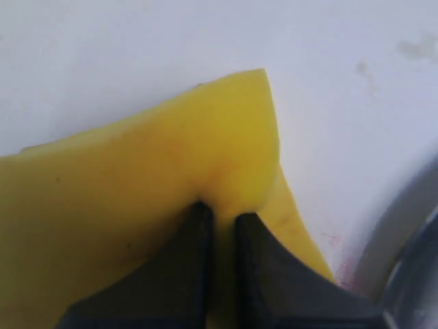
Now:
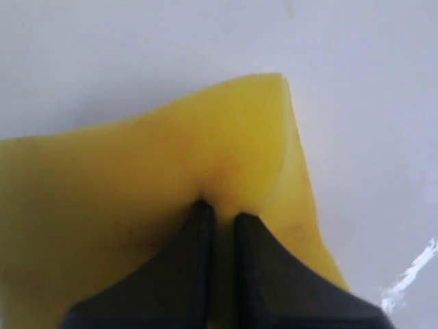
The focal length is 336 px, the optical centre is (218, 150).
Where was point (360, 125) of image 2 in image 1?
[155, 85]
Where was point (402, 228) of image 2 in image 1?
hidden
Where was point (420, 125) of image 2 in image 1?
[201, 74]
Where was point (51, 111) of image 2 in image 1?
out of view
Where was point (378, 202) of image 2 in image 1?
hidden
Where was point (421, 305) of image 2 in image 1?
hidden
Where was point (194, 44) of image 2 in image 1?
[12, 44]
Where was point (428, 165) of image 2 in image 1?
hidden
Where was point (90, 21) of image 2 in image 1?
out of view
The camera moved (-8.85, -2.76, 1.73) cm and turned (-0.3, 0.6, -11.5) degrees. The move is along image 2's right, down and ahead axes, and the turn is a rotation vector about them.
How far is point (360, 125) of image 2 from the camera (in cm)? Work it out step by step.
Same point in image 1: (155, 85)
Lens distortion: small
With the camera's turn undone = (155, 85) rotated by (0.3, -0.6, 11.5) degrees = (166, 71)
Parallax in x = 166 - 360 = -194 px
Pixels from centre = 166 - 218 = -52 px
Depth = (focal length * move right - pixels from centre * move ahead) / parallax = (336 * (-8.85) - (-52) * 1.73) / (-194) = (-2973.6 - (-89.96)) / (-194) = -2883.64 / (-194) = 14.9 cm
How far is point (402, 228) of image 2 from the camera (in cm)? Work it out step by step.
Same point in image 1: hidden, so can't triangulate
Depth ~ 14.6 cm
